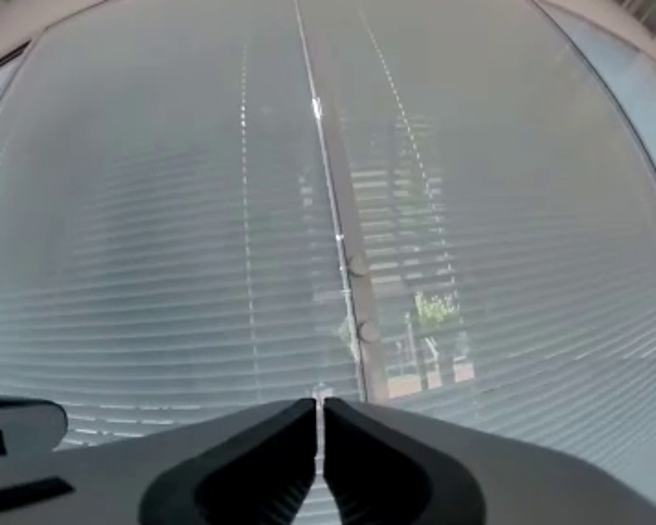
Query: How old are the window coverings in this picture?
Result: I can't tell their age from a photo.
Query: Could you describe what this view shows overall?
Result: The camera looks at a large window covered by pale, slatted blinds, with a vertical frame bar near the middle. Through the slats on the right there is a bright patch with some greenery outside. Dark gripper fingers poke into the view from the bottom edge.
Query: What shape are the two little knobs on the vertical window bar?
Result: They look round.
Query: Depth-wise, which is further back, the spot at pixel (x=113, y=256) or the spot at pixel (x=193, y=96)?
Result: the spot at pixel (x=193, y=96)
